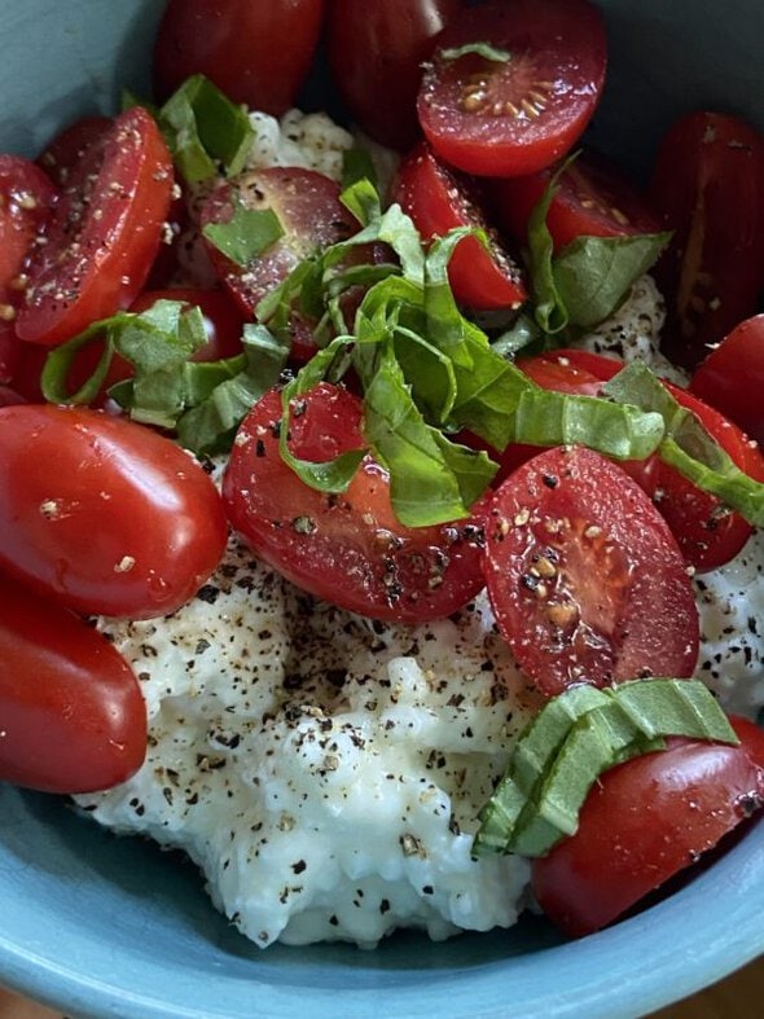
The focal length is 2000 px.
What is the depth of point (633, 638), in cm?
21.6
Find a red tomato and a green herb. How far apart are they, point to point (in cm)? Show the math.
Red tomato: pixel (342, 523), depth ≈ 21.9 cm
Green herb: pixel (587, 754), depth ≈ 20.5 cm
Gap across the image ≈ 3.5 cm
Depth gap = 21.9 - 20.5 = 1.4 cm
Total distance = √(gap across the image² + depth gap²) = √(3.5² + 1.4²) = 3.8 cm
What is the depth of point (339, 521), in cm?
21.9
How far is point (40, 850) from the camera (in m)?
0.224
